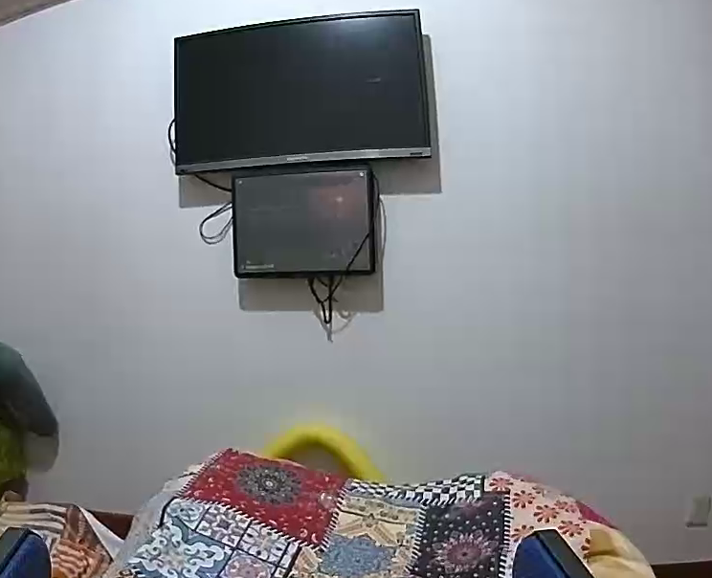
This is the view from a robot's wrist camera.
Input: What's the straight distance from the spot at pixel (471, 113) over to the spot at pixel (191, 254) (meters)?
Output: 0.909m
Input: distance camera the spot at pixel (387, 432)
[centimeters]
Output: 166.5cm
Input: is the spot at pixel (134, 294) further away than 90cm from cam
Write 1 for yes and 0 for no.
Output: 1
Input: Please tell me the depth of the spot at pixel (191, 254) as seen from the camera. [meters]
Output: 1.716m
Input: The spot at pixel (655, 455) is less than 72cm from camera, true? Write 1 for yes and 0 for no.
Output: 0
